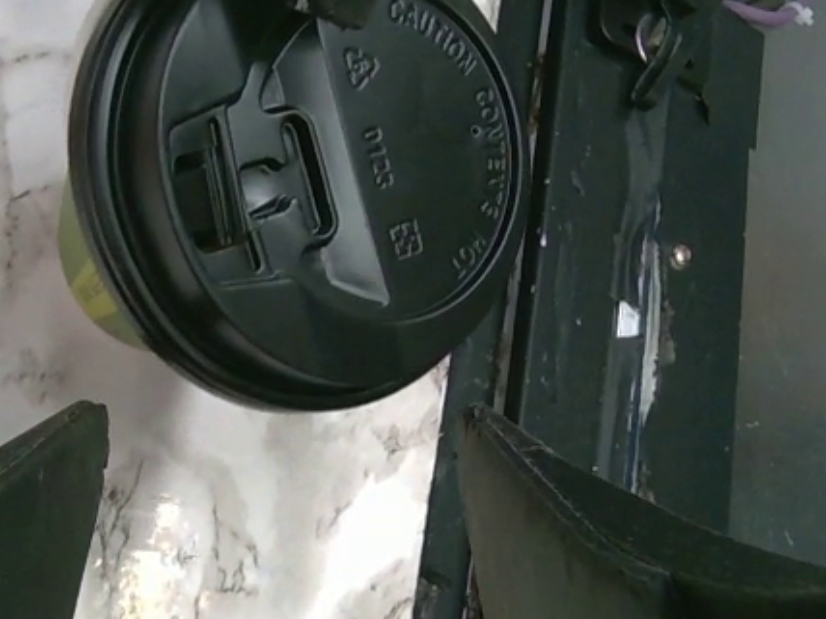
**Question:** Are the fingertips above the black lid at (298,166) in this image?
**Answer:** no

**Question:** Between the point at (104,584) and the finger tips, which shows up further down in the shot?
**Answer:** the point at (104,584)

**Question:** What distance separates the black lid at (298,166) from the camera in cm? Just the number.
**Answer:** 12.6

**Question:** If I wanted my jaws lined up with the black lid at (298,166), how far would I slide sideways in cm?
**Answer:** right by 0.4

